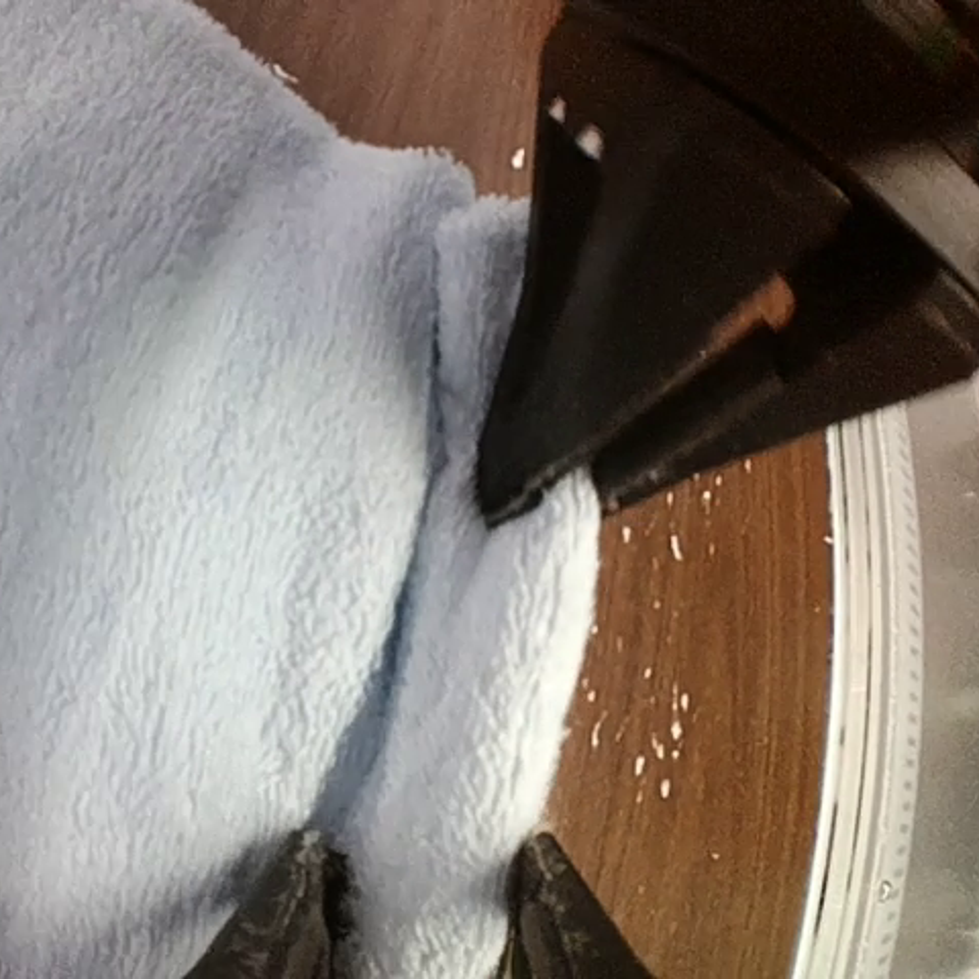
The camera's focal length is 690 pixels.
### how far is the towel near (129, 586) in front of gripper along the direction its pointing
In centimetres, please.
1.0 centimetres

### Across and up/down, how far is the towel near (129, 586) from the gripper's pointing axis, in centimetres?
left: 3.9 centimetres; up: 4.2 centimetres

